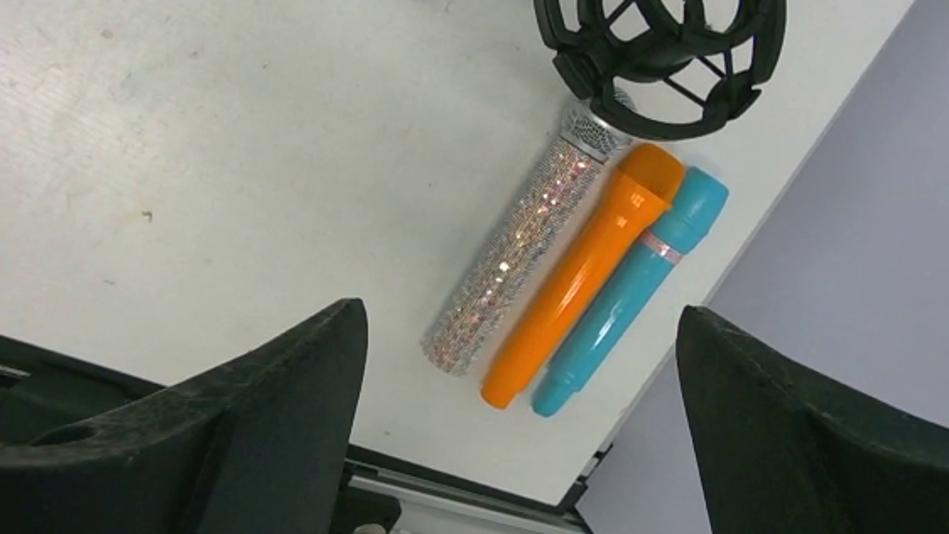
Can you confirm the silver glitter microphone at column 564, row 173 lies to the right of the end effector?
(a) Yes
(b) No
a
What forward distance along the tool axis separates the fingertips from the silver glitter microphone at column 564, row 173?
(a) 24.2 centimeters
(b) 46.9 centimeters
a
